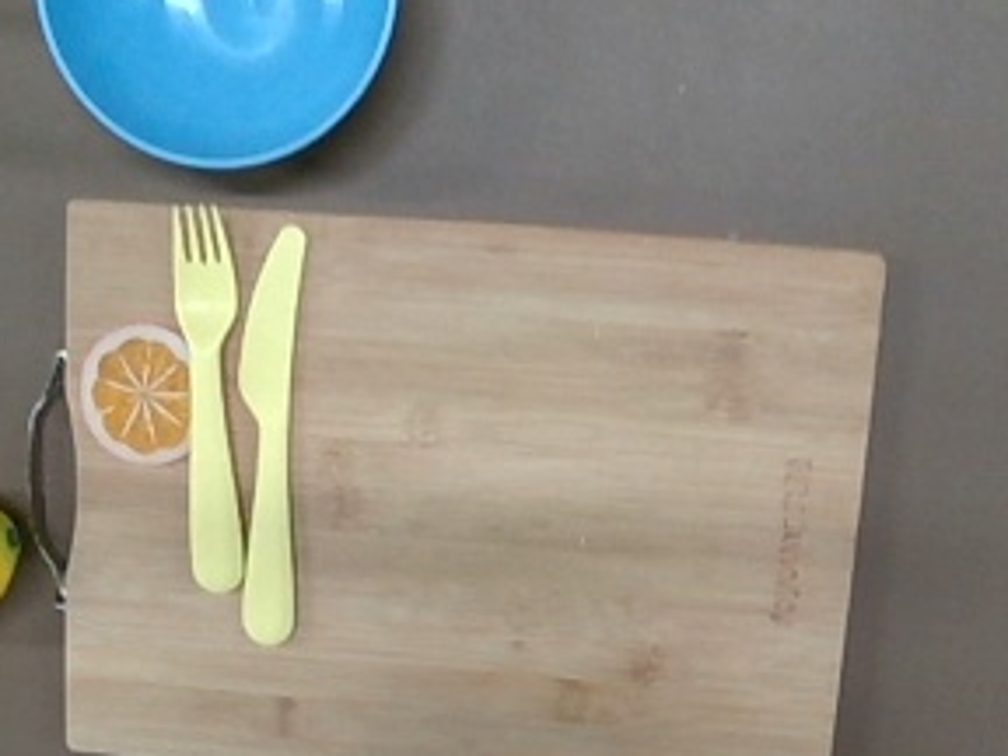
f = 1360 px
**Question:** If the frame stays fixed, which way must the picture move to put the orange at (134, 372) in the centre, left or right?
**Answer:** right

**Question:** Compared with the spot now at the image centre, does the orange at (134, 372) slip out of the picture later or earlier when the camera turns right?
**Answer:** earlier

